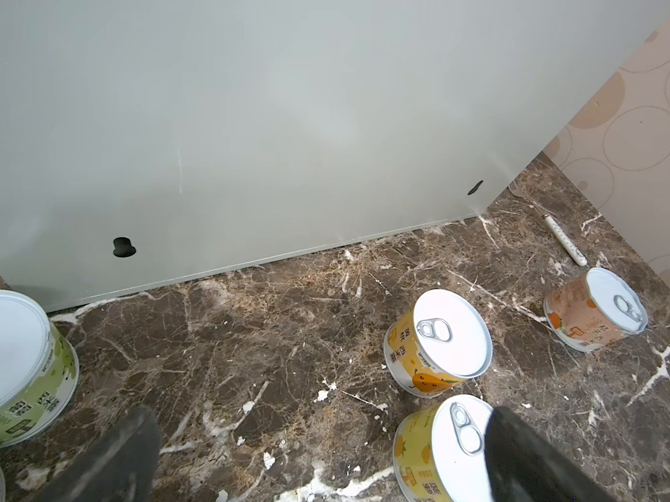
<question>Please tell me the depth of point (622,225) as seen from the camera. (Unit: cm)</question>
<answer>65.3</answer>
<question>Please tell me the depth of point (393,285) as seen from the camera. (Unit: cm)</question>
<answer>38.0</answer>
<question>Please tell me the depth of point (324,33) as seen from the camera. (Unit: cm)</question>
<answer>17.1</answer>
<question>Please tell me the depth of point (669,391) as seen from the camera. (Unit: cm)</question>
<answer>42.7</answer>
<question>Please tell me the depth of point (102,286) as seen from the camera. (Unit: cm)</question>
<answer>25.7</answer>
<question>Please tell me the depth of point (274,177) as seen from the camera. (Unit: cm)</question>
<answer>24.2</answer>
